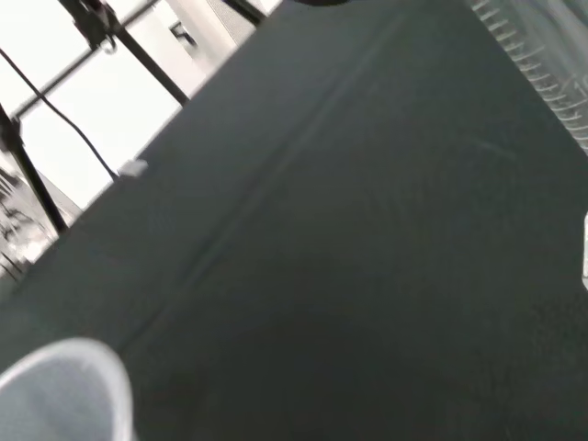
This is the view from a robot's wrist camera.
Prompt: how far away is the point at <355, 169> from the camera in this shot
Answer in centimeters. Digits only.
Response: 37.0

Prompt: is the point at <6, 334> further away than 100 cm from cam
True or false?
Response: False.

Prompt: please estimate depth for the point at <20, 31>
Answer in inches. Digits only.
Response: 78.2

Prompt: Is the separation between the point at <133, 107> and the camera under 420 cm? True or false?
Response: True.

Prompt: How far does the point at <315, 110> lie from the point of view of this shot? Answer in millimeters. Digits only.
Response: 458

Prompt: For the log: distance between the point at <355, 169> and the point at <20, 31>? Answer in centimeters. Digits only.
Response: 200.7

